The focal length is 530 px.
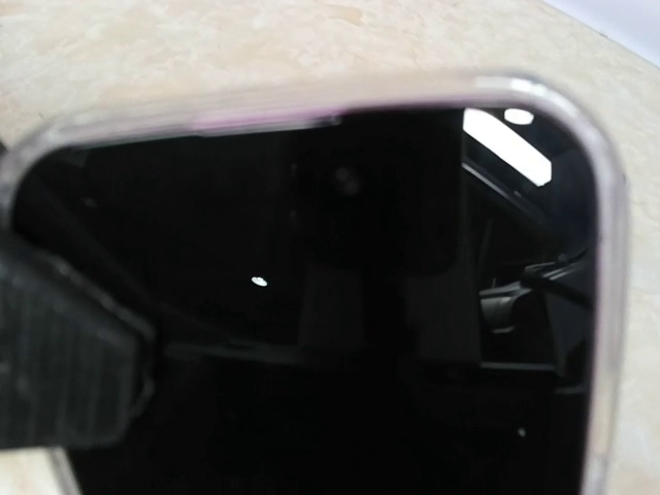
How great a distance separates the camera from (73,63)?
37.0 centimetres

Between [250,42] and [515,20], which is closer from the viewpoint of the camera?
[250,42]

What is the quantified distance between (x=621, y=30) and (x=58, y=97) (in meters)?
0.546

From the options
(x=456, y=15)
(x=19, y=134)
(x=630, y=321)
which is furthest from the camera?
(x=456, y=15)

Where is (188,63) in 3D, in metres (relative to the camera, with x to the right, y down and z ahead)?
(-0.104, -0.140, 0.380)

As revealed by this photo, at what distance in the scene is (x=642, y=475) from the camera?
23.9 cm

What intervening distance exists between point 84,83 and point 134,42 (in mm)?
58

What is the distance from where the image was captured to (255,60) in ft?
1.275

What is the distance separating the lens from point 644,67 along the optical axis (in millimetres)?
455

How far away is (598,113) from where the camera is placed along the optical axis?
401 millimetres

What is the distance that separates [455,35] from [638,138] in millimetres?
180

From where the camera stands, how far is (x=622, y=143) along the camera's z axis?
38.3 centimetres

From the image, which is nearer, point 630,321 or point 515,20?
point 630,321

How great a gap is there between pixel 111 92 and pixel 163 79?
0.127ft

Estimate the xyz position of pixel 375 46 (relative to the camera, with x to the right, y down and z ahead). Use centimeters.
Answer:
(4.2, -16.4, 41.4)

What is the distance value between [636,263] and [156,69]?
367mm

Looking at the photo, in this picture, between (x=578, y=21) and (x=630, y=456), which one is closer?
(x=630, y=456)

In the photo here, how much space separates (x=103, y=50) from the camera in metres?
0.382

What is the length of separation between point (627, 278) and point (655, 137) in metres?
0.160

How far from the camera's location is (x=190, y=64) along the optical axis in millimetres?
379

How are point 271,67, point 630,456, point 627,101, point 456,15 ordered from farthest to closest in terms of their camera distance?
point 456,15 → point 627,101 → point 271,67 → point 630,456

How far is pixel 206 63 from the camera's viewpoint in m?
0.381

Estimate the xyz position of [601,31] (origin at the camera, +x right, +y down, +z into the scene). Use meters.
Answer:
(0.303, -0.237, 0.512)
